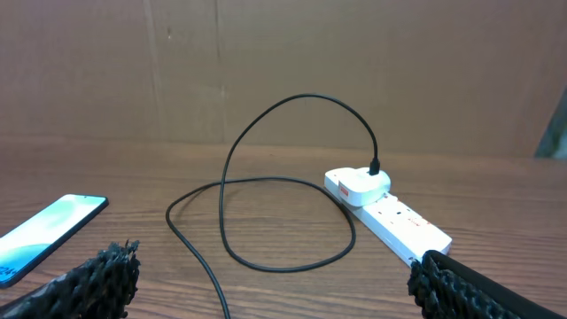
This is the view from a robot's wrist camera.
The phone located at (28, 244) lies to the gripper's left.
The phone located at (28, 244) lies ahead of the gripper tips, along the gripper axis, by nineteen centimetres.
